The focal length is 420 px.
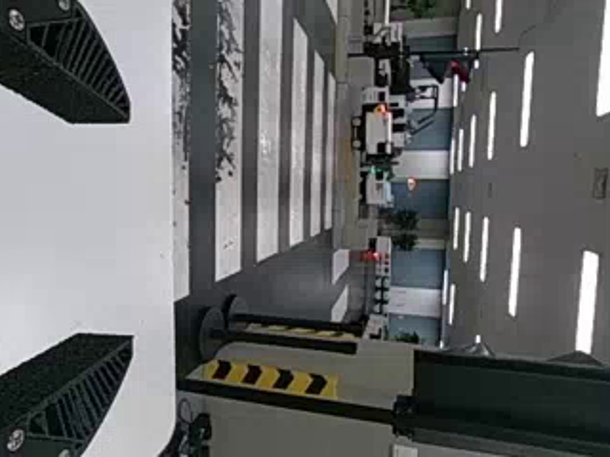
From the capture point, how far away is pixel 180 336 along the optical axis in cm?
217.5

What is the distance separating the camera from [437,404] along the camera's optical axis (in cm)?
146.5

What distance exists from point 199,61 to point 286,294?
2548mm

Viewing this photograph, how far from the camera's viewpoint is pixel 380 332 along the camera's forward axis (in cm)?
1079.7

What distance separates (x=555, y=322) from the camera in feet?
14.485

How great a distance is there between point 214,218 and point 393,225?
40.149ft

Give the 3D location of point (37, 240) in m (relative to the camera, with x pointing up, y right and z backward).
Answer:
(-0.013, -0.276, -0.409)

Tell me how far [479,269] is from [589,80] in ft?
17.364

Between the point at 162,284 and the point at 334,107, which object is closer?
the point at 162,284

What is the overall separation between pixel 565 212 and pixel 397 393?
3155 millimetres

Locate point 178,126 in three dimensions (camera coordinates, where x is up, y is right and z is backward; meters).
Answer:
(0.514, -0.640, -2.047)

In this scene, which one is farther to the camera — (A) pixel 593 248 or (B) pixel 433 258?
(B) pixel 433 258

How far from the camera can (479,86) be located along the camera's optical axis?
956.0 centimetres

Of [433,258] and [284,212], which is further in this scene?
[433,258]

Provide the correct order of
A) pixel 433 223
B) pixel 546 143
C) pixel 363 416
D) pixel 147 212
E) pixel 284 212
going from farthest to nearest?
1. pixel 433 223
2. pixel 546 143
3. pixel 284 212
4. pixel 363 416
5. pixel 147 212

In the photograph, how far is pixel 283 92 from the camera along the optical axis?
374.4 centimetres

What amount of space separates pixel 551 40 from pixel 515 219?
2.420 m

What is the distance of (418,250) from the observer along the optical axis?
14.171 meters

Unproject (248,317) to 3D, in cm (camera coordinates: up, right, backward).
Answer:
(-60.1, -38.6, -279.4)

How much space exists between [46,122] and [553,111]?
18.061 feet

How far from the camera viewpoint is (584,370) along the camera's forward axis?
1.418 metres

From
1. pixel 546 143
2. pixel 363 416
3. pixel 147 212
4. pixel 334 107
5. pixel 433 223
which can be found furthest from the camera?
pixel 433 223

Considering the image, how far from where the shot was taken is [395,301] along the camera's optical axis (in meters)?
14.322
